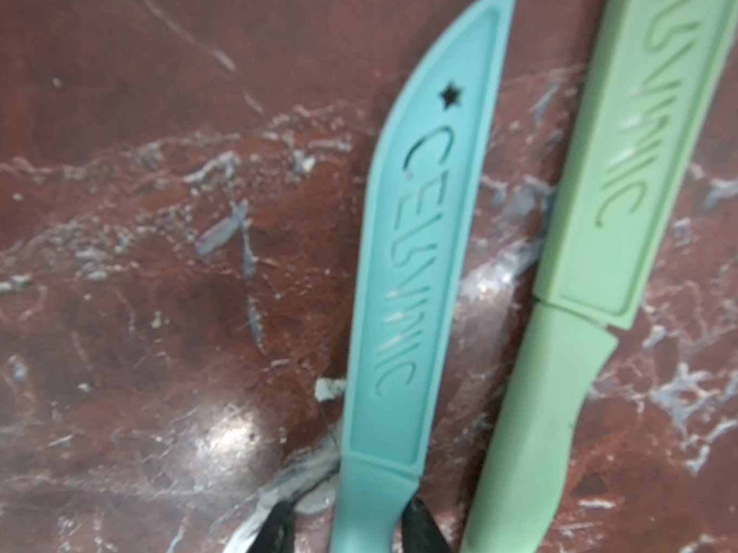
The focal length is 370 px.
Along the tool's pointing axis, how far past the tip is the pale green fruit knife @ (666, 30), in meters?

about 0.010 m

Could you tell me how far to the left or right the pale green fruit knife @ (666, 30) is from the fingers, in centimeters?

right by 5.2 cm

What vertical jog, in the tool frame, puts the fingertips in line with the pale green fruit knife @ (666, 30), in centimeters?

up by 9.9 cm

